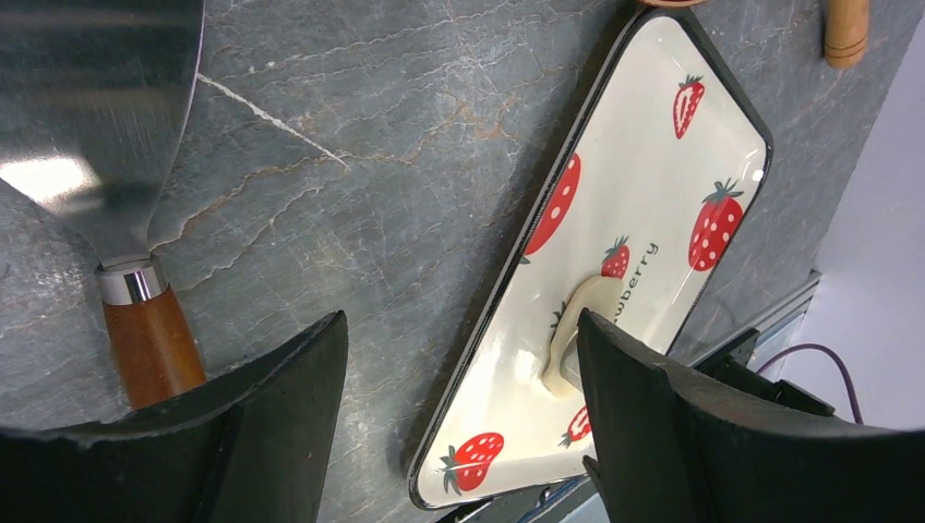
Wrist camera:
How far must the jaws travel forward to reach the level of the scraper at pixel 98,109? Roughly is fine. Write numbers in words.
Five centimetres

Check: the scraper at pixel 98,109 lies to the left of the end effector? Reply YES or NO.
YES

